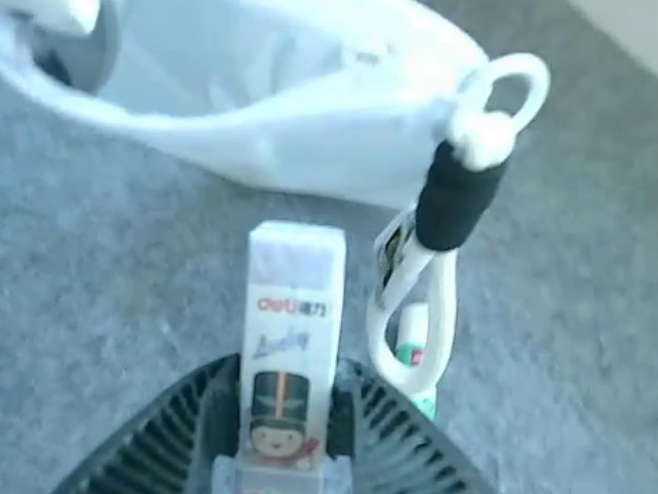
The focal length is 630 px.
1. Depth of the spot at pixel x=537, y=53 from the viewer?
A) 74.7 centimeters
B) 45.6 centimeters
B
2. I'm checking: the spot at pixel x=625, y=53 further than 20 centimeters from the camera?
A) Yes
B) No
A
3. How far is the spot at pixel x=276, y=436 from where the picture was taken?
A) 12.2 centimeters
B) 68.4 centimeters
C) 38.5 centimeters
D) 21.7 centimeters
A
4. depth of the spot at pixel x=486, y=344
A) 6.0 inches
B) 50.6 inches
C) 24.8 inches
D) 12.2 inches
D
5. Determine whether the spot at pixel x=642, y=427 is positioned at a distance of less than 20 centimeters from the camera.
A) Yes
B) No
B
